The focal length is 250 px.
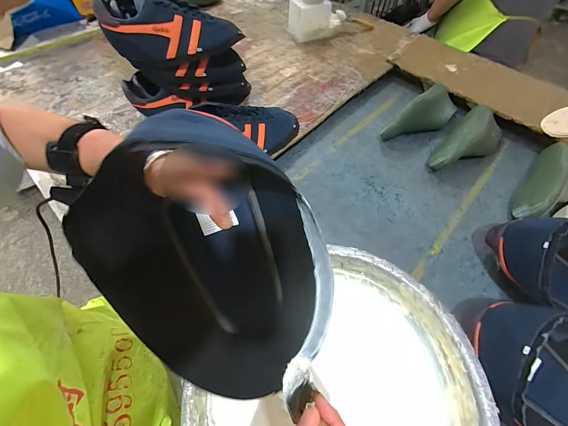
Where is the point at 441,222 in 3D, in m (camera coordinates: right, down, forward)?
(0.342, 0.020, 0.547)

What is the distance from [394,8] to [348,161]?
1.570 metres

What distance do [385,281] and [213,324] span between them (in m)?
0.243

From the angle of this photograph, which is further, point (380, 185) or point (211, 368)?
point (380, 185)

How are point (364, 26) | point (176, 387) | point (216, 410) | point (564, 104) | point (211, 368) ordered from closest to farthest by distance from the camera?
point (211, 368), point (216, 410), point (176, 387), point (564, 104), point (364, 26)

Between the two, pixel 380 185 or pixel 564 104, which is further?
pixel 564 104

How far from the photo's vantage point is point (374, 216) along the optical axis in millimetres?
553

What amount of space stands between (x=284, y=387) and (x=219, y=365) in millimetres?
77

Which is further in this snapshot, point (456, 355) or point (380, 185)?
point (380, 185)

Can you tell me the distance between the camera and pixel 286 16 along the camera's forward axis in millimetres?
986

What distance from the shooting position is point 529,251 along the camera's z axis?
0.411 metres

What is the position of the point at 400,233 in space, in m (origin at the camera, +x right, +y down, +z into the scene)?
(0.245, 0.043, 0.529)

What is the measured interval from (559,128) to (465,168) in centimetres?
25.4

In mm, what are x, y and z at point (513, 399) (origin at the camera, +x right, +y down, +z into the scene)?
(285, 231, 312)

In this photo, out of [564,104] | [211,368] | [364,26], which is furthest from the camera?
[364,26]

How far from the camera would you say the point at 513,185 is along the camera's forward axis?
0.602 metres

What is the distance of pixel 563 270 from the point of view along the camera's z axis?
474mm

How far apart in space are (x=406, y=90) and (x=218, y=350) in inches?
34.48

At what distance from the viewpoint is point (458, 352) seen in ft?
0.994

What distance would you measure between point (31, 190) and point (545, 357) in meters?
1.962

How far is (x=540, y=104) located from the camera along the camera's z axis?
0.679 meters

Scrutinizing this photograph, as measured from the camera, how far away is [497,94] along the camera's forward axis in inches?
28.15

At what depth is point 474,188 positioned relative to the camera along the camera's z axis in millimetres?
598
